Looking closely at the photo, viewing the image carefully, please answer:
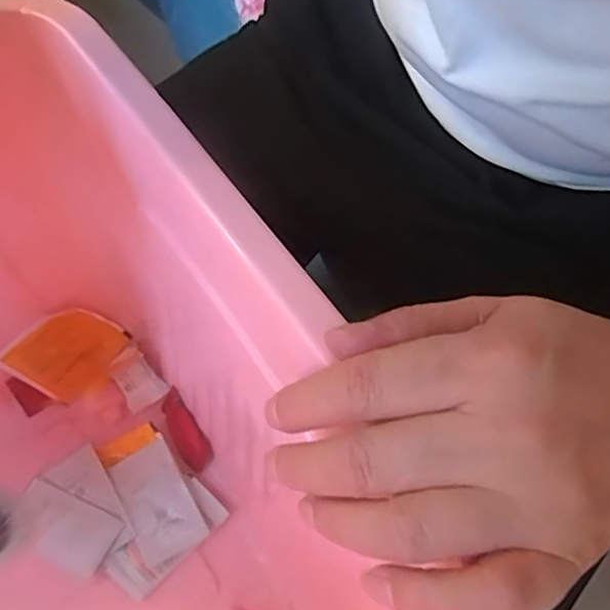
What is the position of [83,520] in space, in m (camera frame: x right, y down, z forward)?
(-0.163, 0.160, 0.426)

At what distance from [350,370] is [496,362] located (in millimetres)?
42

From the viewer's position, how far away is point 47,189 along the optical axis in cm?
37.2

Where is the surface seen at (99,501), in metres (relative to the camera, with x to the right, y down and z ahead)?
(-0.154, 0.148, 0.434)

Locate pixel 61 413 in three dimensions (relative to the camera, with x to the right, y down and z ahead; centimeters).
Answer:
(-20.0, 9.0, 48.3)

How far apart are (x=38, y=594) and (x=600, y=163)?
459 mm

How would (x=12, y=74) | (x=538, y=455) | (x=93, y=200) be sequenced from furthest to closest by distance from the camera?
(x=93, y=200) → (x=12, y=74) → (x=538, y=455)

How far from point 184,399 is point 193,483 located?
6.5cm

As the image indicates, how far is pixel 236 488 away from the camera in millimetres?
448

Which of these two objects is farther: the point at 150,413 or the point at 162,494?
the point at 150,413

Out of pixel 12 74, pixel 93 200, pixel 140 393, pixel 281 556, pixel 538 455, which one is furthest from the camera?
pixel 140 393

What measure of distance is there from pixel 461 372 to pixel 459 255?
0.21 meters

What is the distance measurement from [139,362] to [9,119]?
0.21 m

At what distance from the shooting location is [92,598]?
40.9cm

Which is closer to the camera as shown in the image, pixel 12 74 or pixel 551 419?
pixel 551 419

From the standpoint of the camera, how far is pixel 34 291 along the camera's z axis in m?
0.44

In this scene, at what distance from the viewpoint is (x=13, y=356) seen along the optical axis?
1.471 ft

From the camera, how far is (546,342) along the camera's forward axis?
171 millimetres

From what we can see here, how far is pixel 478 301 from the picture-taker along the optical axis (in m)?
0.20

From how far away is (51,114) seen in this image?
333 mm

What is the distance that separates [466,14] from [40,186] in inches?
10.15

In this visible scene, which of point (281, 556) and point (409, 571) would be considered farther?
point (281, 556)

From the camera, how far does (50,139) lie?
13.54 inches
